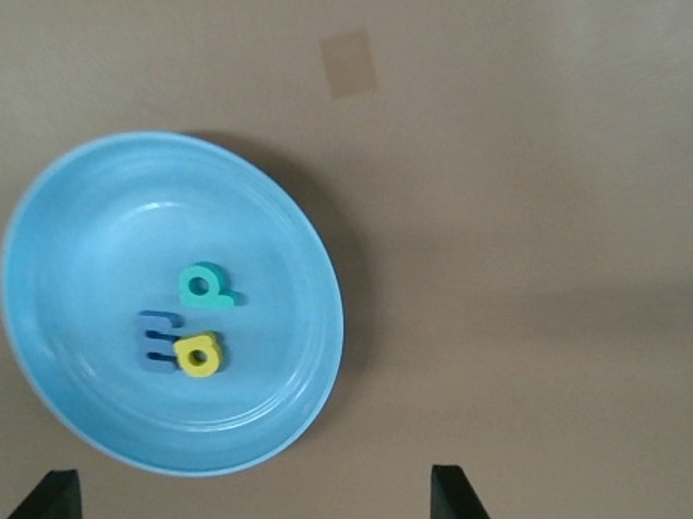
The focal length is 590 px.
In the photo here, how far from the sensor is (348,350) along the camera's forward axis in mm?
334

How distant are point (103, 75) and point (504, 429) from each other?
293 millimetres

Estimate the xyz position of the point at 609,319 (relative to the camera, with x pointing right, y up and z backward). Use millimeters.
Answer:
(133, -31, -312)

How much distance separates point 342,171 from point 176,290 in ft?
0.382

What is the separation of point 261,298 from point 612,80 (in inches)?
8.02

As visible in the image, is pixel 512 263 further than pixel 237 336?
No

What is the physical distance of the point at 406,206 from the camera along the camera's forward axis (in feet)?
1.012

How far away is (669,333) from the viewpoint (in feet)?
1.017

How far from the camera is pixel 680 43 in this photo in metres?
0.275

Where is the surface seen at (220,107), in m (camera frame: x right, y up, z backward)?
(-0.066, 0.080, -0.306)

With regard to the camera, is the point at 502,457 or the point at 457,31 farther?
the point at 502,457

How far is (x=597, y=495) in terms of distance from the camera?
338mm

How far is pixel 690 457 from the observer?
0.326 meters

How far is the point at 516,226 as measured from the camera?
0.305 meters

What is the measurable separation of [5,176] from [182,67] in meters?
0.129

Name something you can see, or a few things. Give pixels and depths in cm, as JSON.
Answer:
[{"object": "blue plate", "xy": [93, 264], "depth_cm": 33.2}]

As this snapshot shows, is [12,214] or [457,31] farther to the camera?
[12,214]

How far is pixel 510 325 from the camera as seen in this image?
319mm
